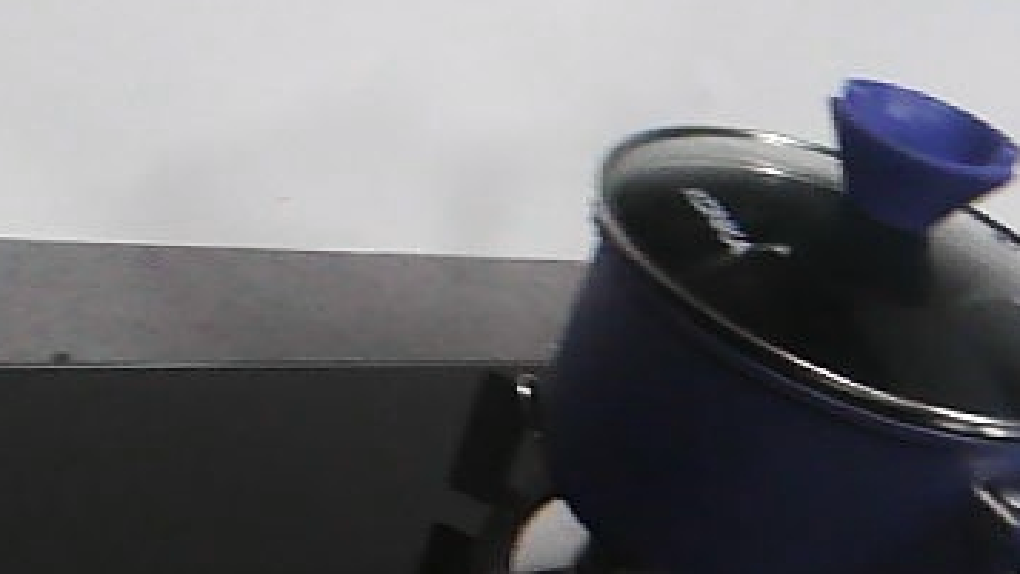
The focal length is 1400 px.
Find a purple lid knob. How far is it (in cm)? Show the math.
Position in the image: (918, 155)
Opposite edges: (835, 123), (981, 196)
Size in pixels = √((981 - 835)² + (196 - 123)²) = 163 px
Physical size ≈ 4.4 cm
Distance from the camera = focal length × physical size / size in pixels = 1400 × 4.4 / 163 = 37.8 cm
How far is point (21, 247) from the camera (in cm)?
57.0
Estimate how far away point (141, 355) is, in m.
0.530
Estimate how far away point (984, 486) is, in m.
0.355
